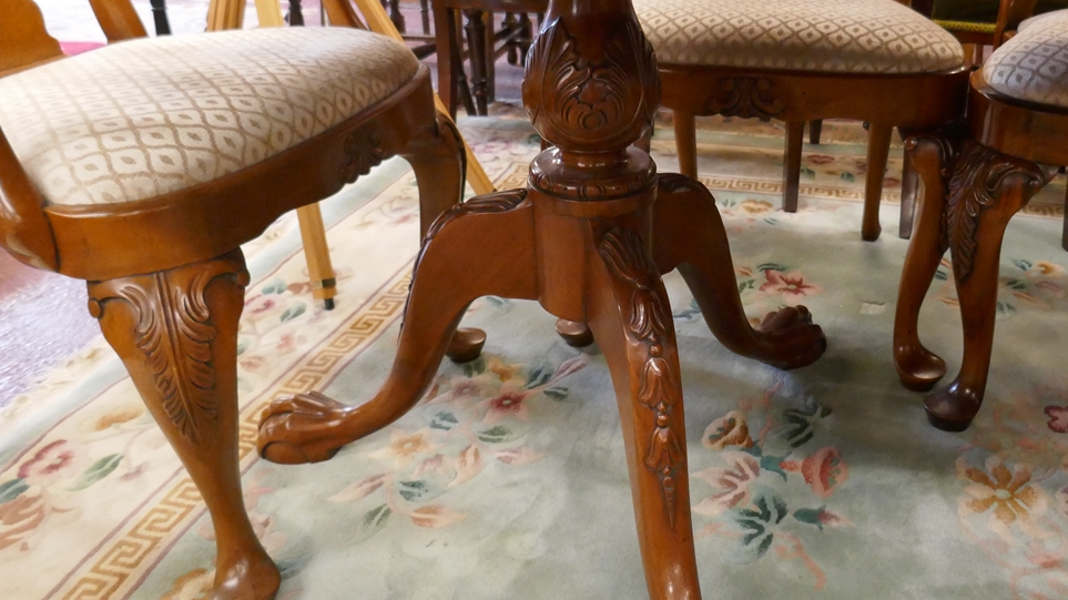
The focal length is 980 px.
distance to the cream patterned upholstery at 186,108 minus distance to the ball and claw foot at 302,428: -31.3 centimeters
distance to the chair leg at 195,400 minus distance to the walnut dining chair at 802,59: -35.2 centimeters
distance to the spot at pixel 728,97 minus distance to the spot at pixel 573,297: 19.7 centimeters
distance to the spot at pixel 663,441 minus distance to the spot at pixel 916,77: -29.6 centimeters
